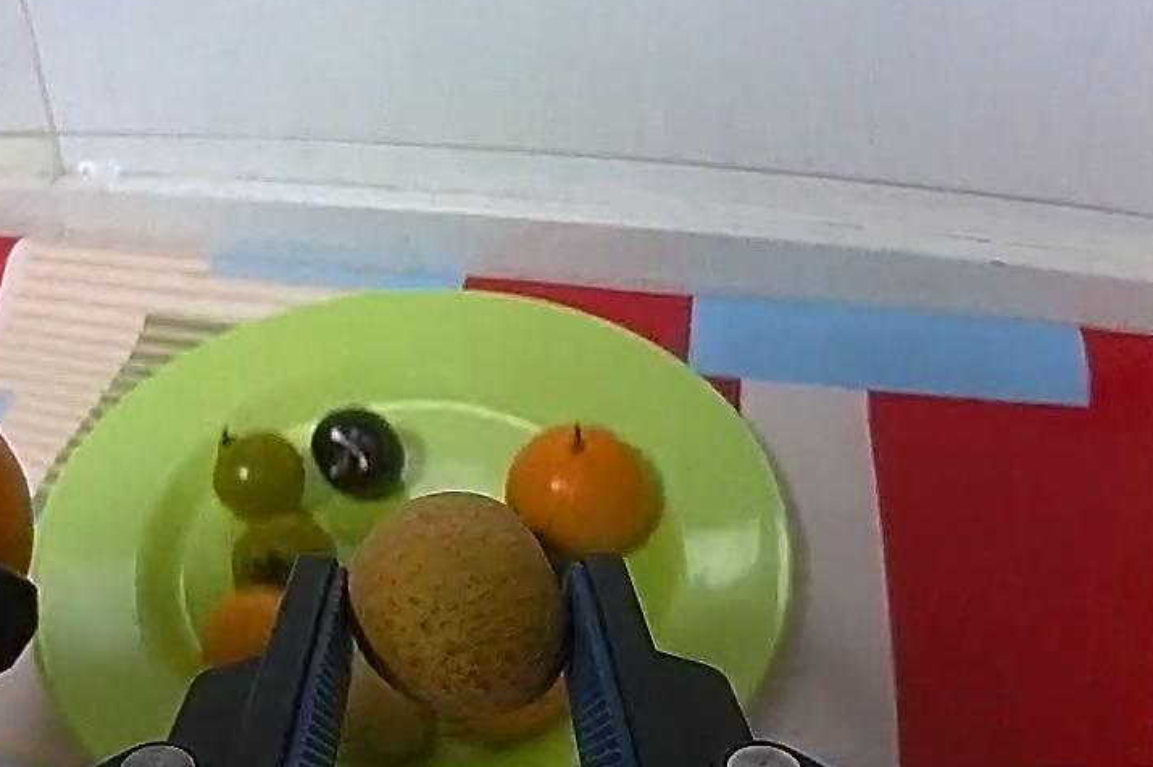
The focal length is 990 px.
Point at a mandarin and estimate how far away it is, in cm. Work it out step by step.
Location: (584, 485)
Opposite edges: (532, 437), (641, 545)
Apparent span = sqrt((641 - 532)**2 + (545 - 437)**2) = 153 px
True span ~ 4.3 cm
Depth = focal length * true span / apparent span = 990 * 4.3 / 153 = 27.8 cm
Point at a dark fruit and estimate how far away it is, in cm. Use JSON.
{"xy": [355, 450], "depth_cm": 29.5}
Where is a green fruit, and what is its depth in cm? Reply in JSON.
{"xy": [258, 469], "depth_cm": 28.9}
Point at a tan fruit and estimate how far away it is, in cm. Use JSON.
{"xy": [455, 598], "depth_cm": 10.7}
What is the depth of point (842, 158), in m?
0.341
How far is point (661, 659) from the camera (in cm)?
9.5
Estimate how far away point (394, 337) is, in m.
0.352
